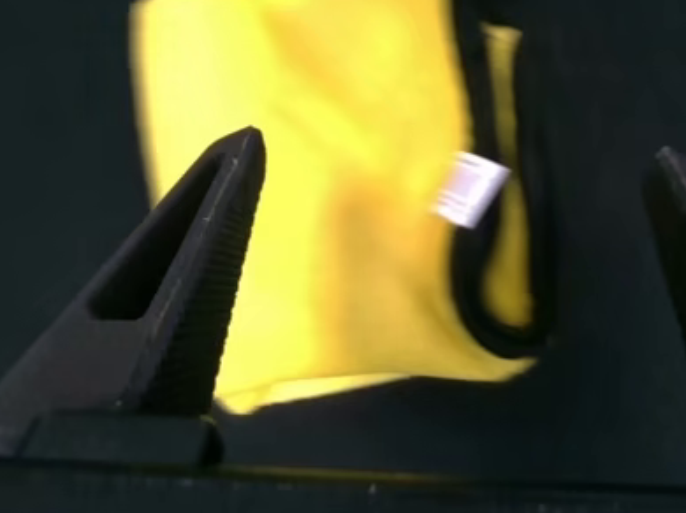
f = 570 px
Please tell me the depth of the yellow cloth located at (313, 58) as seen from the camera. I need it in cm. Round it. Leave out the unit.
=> 21
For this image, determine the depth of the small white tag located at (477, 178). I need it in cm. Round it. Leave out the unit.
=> 20
